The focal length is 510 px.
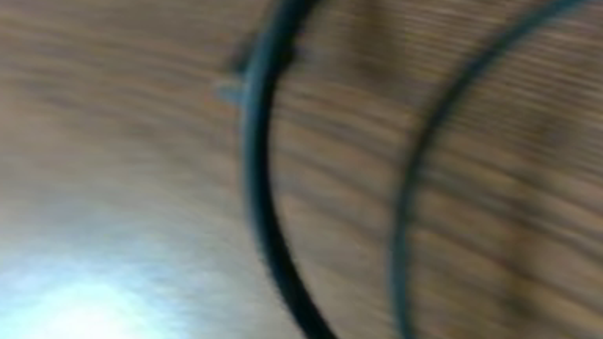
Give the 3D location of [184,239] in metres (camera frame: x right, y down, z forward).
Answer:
(-0.042, 0.026, 0.183)

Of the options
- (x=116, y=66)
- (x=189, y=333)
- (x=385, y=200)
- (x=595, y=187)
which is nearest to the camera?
(x=595, y=187)

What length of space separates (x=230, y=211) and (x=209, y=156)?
2.3 cm

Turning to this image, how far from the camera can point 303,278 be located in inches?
6.27

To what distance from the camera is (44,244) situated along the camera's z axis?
0.706 ft

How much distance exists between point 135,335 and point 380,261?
3.86 inches

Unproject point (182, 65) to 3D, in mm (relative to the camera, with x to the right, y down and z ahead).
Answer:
(-46, -40, 200)

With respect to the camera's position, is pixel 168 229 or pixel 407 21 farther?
pixel 168 229

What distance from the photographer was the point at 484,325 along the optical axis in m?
0.13

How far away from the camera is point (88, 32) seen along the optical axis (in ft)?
0.75

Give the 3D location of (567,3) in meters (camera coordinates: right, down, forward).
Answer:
(0.072, -0.045, 0.142)

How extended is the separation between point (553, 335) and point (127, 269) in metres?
0.15

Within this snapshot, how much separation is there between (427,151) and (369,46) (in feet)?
0.13

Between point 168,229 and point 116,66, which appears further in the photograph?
point 116,66

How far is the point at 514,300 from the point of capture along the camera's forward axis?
0.431 ft

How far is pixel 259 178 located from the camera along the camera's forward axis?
17.0cm

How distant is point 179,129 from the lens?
19.4 centimetres

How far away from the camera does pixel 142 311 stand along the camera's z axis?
0.606 ft

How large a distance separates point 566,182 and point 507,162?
0.61 inches

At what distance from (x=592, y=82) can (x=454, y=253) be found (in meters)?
0.06

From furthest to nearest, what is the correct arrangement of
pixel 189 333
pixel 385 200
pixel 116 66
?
pixel 116 66 → pixel 189 333 → pixel 385 200

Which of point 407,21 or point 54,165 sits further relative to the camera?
point 54,165

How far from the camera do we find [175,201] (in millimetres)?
188
